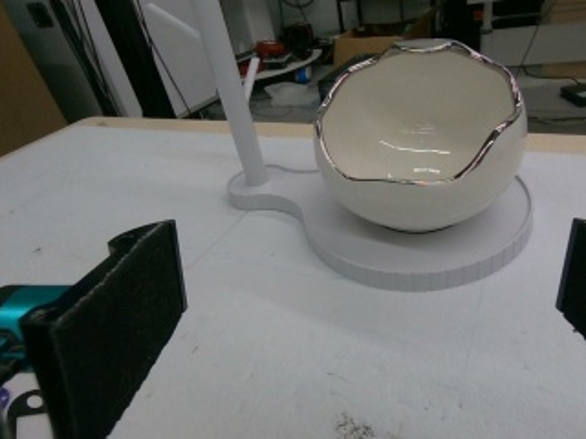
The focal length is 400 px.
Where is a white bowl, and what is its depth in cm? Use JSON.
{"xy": [420, 125], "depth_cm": 30.3}
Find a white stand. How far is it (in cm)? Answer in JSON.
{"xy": [385, 258], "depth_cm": 25.4}
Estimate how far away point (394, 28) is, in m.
2.657
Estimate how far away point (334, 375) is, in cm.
20.8
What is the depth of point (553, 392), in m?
0.183
